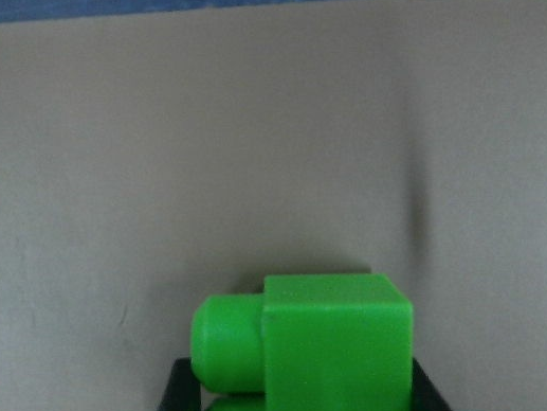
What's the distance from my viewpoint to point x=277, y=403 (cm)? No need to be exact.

approximately 12cm

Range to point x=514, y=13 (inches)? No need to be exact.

approximately 6in

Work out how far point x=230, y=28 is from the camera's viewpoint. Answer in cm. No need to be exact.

approximately 15cm

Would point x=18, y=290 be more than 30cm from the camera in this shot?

no

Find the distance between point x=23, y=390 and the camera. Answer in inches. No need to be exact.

approximately 6in

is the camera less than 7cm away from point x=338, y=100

no

